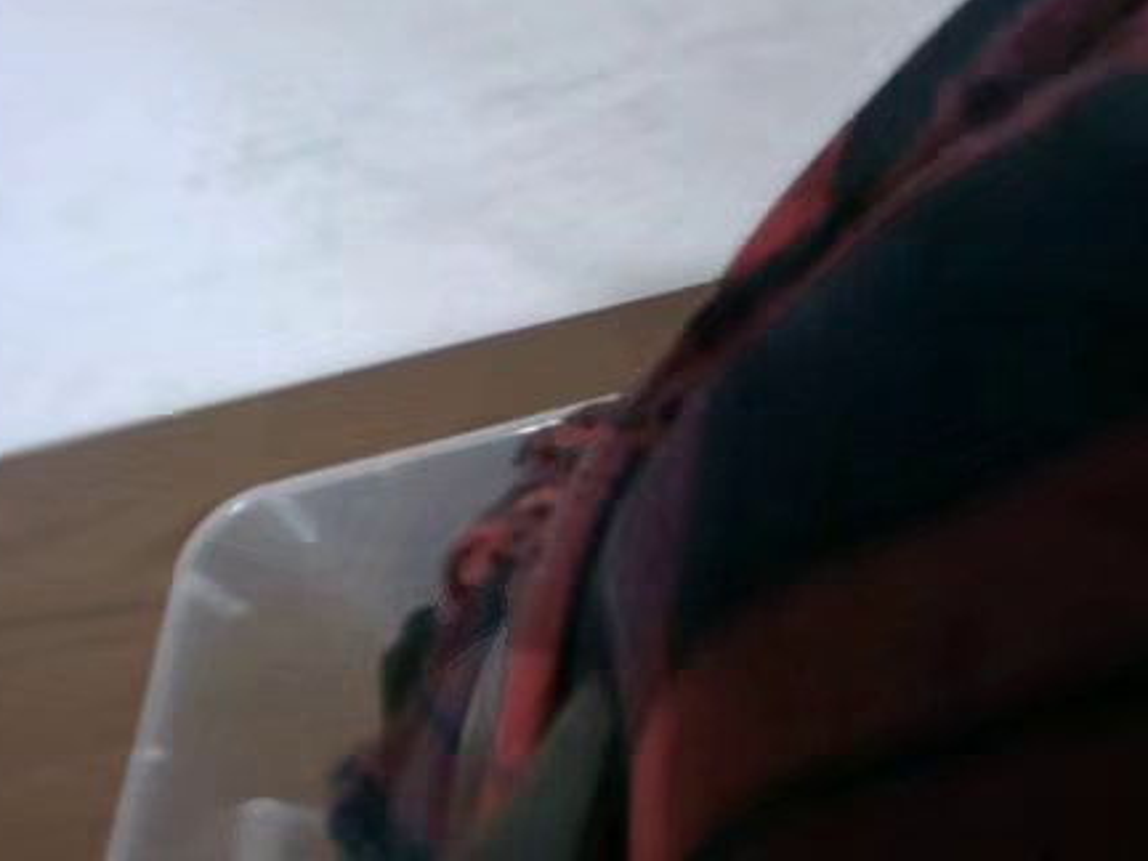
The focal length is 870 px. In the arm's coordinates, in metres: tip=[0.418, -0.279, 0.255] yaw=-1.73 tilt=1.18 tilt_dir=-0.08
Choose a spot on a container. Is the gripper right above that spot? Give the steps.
Container: pixel (306, 567)
Where the gripper would land: below the image
Offset right in the image: about -0.160 m
Offset up in the image: about 0.110 m
Image right, in the arm's axes = (cos(yaw), sin(yaw)) = (cos(-1.73), sin(-1.73)) = (-0.159, -0.987)
Image up, in the arm's axes = (-sin(yaw), cos(yaw)) = (0.987, -0.159)
Move = offset right * image right + offset up * image up = -0.160 * (-0.159, -0.987) + 0.110 * (0.987, -0.159) = (0.134, 0.140) m
Target = tip + move = (0.418, -0.279) + (0.134, 0.140) = (0.552, -0.139) m
Distance to move = sqrt(0.134^2 + 0.140^2) = 0.194 m
Lined up (within 0.02 m)? 0.194 >= 0.02, so no
